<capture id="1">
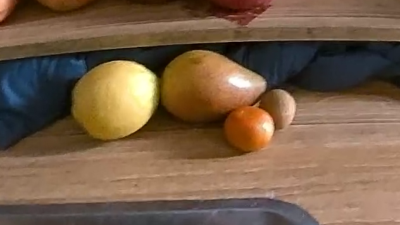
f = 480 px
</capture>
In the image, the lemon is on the left.
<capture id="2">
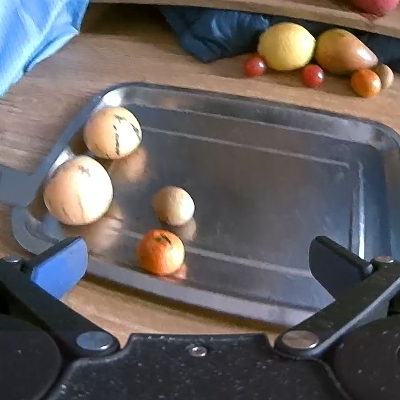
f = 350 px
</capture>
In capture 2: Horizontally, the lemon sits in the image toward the right.
